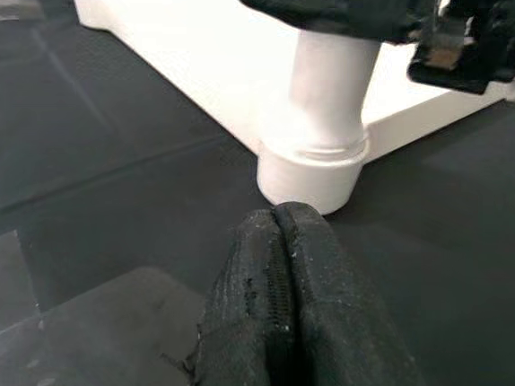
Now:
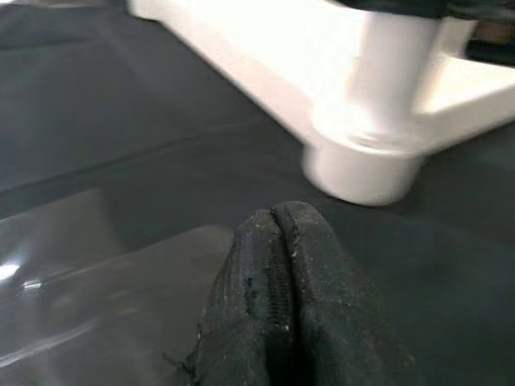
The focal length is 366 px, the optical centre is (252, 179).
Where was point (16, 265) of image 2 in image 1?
out of view
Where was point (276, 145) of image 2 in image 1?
[229, 163]
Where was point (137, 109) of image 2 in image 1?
[78, 130]
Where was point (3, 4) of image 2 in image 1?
out of view
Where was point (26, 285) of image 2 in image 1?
out of view
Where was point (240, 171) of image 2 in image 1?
[190, 194]
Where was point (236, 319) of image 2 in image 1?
on the gripper
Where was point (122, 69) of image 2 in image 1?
[62, 86]
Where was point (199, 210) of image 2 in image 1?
[144, 243]
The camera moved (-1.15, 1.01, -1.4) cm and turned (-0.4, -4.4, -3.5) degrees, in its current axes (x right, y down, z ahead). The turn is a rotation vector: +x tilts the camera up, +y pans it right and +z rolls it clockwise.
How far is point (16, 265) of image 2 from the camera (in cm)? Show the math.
In image 1: out of view, so can't triangulate
Depth ≈ 15.6 cm
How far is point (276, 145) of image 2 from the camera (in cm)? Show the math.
In image 1: (229, 163)
Lens distortion: small
Corrected for the turn = (229, 163) rotated by (0.4, 4.4, 3.5) degrees = (258, 160)
Shift in x = 258 − 276 = -18 px
Pixels from centre = 258 − 252 = 6 px
Depth = (focal length × move right − pixels from centre × move ahead) / shift = (366 × (-1.15) − 6 × (-1.4)) / (-18) = (-420.9 − (-8.4)) / (-18) = -412.5 / (-18) = 22.9 cm
